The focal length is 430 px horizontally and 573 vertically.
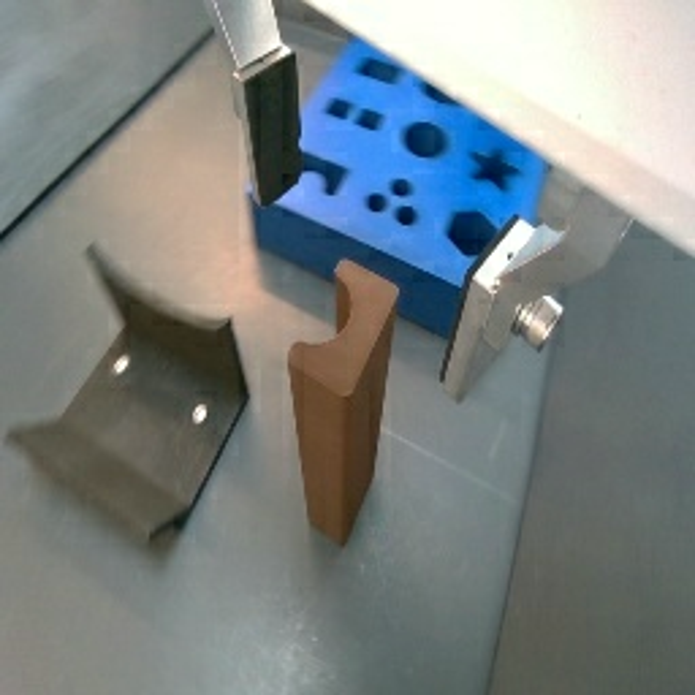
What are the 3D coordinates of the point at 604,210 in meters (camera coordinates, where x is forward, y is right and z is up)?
(0.084, 0.053, 0.021)

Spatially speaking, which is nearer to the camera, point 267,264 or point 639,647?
point 639,647

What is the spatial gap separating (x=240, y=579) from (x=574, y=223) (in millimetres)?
253

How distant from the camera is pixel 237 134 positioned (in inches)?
18.77

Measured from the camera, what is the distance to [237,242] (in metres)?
0.40

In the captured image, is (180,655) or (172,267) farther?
(172,267)

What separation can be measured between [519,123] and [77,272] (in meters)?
0.41

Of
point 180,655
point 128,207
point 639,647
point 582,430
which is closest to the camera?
point 639,647

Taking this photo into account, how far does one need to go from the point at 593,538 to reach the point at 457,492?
85mm

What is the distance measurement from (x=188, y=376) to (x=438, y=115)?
0.29 m

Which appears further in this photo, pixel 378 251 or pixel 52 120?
pixel 52 120

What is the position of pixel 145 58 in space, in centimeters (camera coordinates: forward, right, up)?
(50.8, -23.5, 26.3)

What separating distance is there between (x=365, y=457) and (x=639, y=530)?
0.495 feet

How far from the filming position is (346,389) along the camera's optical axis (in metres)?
0.16

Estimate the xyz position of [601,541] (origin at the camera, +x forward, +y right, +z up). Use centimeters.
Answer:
(23.8, 14.9, -8.3)

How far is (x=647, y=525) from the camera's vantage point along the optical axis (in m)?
0.23

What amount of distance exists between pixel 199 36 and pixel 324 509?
1.719 feet

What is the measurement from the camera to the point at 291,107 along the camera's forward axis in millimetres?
146

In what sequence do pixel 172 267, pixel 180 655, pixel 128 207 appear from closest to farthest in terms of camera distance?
pixel 180 655
pixel 172 267
pixel 128 207

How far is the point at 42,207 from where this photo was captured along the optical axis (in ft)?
1.39

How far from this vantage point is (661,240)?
321 millimetres

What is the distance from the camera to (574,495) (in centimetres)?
26.5

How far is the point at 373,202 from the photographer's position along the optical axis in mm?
364
